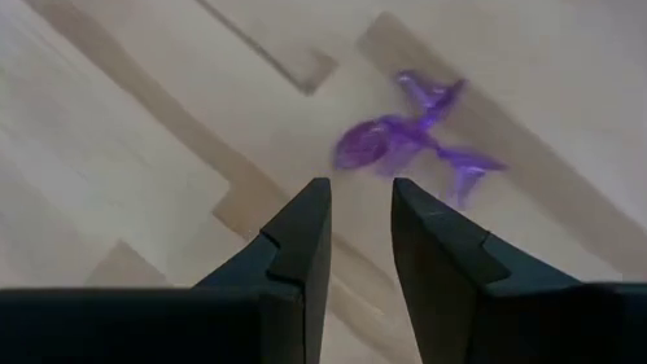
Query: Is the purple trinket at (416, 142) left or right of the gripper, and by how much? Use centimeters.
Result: right by 2.1 cm
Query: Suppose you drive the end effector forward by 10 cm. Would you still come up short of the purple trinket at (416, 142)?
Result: no
